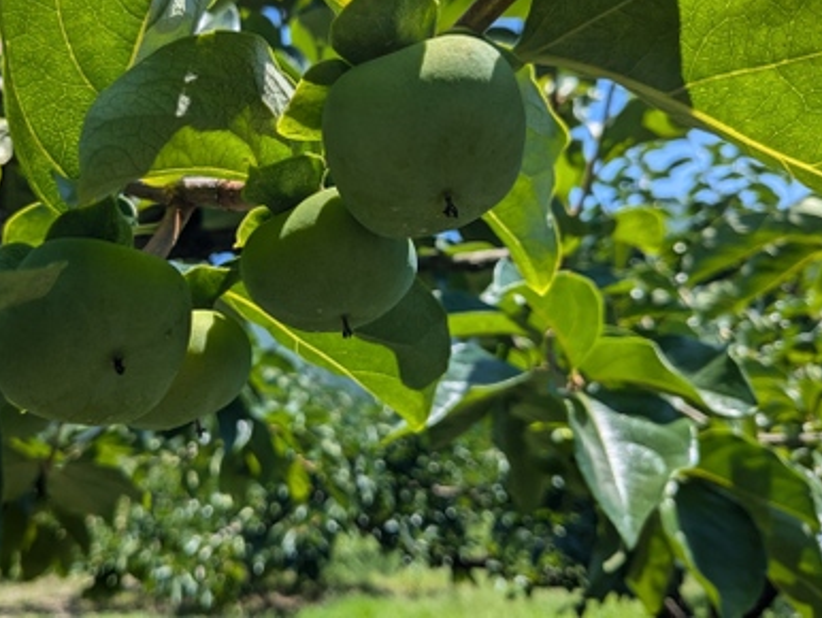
1. how wide is the sunlit leaf at (x=629, y=452), more than 3 centimeters? Answer yes or no.
Yes.
2. how wide is the green persimmon fruit at (x=426, y=135), more than 2 centimeters? Answer yes or no.
Yes.
